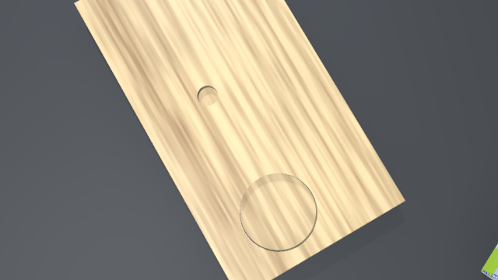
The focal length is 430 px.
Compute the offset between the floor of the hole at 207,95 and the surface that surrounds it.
0.6 cm
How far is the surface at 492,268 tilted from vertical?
0 degrees
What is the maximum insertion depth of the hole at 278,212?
0.6 cm
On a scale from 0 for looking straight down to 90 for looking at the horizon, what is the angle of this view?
5 degrees
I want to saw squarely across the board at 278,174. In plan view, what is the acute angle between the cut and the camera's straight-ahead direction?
60 degrees
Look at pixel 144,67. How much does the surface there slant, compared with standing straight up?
90 degrees
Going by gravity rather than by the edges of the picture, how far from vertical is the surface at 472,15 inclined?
90 degrees
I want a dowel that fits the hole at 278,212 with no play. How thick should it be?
4.9 cm
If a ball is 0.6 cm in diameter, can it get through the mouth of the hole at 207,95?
yes
